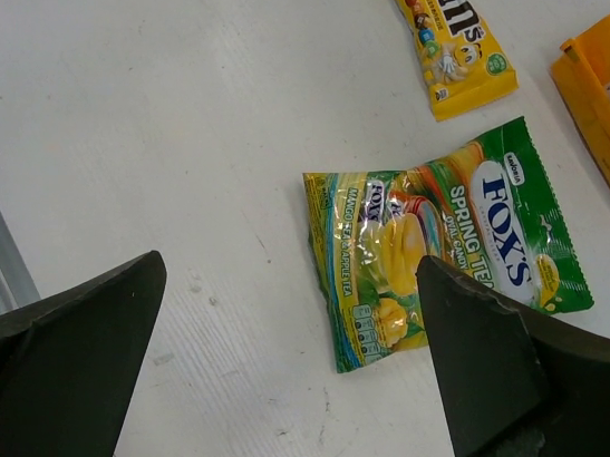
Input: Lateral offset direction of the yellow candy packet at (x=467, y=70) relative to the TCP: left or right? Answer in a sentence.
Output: To bring the tool in line with the yellow candy packet at (x=467, y=70), nudge it right.
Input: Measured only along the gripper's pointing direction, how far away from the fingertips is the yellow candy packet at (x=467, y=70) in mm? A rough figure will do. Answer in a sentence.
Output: The remaining forward travel before the fingers are even with the yellow candy packet at (x=467, y=70) is 199 millimeters.
